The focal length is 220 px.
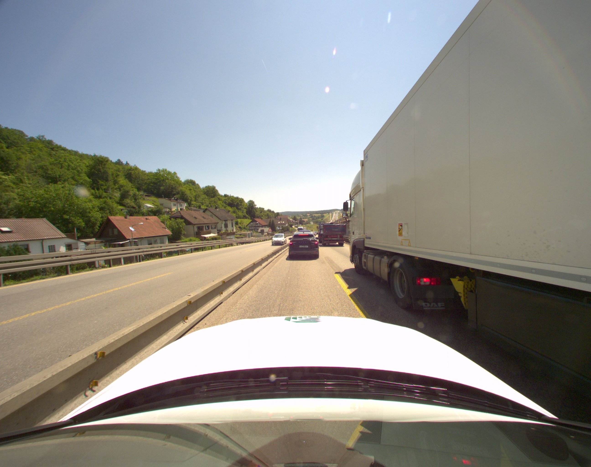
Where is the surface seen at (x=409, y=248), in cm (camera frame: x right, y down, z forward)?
(195, 28, 392)

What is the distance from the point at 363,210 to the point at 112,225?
53795 mm

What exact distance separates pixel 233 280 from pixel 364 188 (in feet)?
15.3

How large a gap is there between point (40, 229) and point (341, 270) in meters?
46.3

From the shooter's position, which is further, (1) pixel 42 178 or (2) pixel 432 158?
(1) pixel 42 178

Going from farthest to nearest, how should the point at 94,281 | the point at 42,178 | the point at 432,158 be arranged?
the point at 42,178 → the point at 94,281 → the point at 432,158

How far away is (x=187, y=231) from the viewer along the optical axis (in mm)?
59724

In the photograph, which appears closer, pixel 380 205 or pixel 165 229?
pixel 380 205

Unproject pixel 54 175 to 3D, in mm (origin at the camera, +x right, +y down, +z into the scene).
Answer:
(-59879, -13690, 53989)

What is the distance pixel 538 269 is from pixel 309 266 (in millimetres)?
8490

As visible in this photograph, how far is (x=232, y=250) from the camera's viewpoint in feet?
67.9

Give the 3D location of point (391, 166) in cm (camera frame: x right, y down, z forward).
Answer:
(194, -137, 469)

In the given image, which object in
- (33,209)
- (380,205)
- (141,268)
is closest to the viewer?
(380,205)

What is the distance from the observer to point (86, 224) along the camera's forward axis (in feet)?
145

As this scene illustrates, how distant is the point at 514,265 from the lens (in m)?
2.02

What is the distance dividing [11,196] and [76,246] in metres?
15.9

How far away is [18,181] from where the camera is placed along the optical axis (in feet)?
158

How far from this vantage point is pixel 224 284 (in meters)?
5.31

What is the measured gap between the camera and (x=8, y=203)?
123 feet

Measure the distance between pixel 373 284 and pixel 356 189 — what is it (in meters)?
3.35

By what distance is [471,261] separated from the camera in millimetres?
2513

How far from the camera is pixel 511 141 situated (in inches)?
79.4

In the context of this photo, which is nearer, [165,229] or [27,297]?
[27,297]
